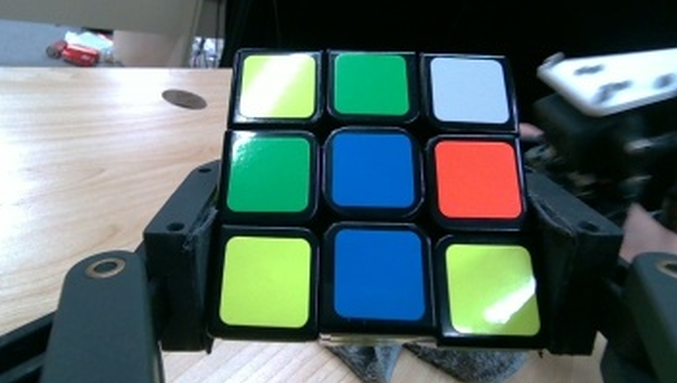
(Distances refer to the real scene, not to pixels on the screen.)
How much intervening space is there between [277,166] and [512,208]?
4.8 cm

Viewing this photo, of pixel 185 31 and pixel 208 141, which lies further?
pixel 185 31

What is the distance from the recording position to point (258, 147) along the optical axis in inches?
3.49

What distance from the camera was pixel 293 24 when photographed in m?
1.46

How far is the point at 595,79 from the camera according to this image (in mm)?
223

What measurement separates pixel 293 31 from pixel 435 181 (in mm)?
1505

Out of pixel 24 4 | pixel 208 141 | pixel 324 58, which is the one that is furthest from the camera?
pixel 24 4

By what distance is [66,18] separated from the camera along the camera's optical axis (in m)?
1.38

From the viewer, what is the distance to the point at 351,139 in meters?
0.09

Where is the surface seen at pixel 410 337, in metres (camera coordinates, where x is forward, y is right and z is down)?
(0.080, 0.013, 0.027)

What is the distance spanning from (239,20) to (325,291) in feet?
5.13

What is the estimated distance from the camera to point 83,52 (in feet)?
6.11

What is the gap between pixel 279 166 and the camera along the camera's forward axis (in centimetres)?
8.7

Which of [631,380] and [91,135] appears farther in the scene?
[91,135]

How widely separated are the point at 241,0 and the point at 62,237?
4.636ft

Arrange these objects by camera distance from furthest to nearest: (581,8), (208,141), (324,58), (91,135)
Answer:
(581,8) > (208,141) > (91,135) > (324,58)

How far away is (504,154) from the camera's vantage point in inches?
3.46

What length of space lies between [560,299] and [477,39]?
1.24 m

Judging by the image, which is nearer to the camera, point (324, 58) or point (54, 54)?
point (324, 58)

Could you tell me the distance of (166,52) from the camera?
182.9 centimetres

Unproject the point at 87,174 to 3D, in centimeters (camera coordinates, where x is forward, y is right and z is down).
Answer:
(28.7, -17.9, -1.2)

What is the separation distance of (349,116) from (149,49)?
2.07 m

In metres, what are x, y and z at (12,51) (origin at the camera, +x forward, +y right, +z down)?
(1.655, -1.367, -0.589)
